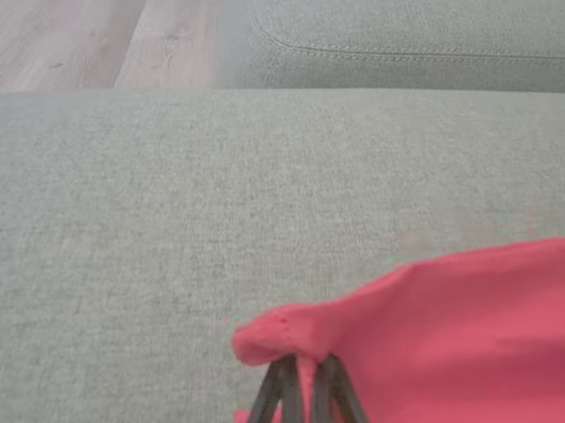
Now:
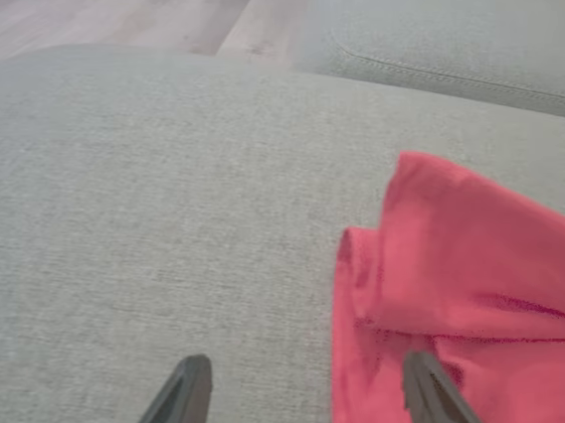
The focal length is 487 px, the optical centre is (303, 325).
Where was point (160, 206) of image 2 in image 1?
[82, 406]
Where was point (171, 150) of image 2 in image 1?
[84, 285]
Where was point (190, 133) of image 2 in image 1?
[108, 245]
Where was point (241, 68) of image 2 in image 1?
[160, 107]
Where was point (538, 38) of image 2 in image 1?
out of view
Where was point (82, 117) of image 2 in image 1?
out of view
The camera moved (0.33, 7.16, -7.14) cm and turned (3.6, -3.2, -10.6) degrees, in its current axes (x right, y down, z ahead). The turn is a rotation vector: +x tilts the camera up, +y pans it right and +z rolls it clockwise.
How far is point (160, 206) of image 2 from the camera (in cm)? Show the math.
Same point in image 1: (82, 406)
Lens distortion: small
With the camera's turn undone = (82, 406) rotated by (-3.6, 3.2, 10.6) degrees = (98, 396)
Disparity in y = 396 - 206 = 190 px
Pixels from centre = 396 - 325 = 71 px
Depth = (focal length * move down - pixels from centre * move ahead) / disparity = (487 * 7.16 - 71 * (-7.14)) / 190 = (3486.92 - (-506.94)) / 190 = 3993.86 / 190 = 21.0 cm
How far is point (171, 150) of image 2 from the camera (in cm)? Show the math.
Same point in image 1: (84, 285)
Lens distortion: small
With the camera's turn undone = (84, 285) rotated by (-3.6, 3.2, 10.6) degrees = (125, 280)
Disparity in y = 280 - 150 = 130 px
Pixels from centre = 280 - 325 = -45 px
Depth = (focal length * move down - pixels from centre * move ahead) / disparity = (487 * 7.16 - (-45) * (-7.14)) / 130 = (3486.92 - 321.3) / 130 = 3165.62 / 130 = 24.4 cm
